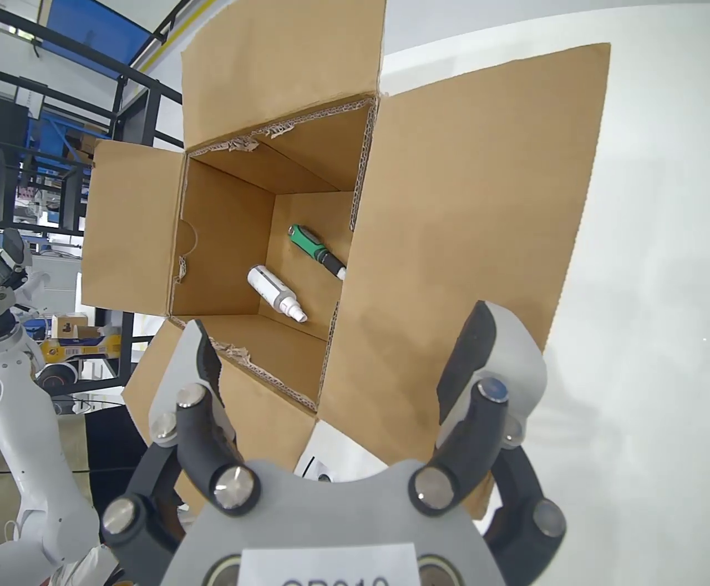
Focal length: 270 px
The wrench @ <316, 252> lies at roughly 38 cm from the camera.
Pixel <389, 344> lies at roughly 17 cm from the camera.
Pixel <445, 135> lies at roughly 14 cm from the camera.
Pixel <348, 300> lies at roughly 19 cm from the camera.
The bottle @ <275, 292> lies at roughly 41 cm from the camera.
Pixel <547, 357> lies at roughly 24 cm from the camera.
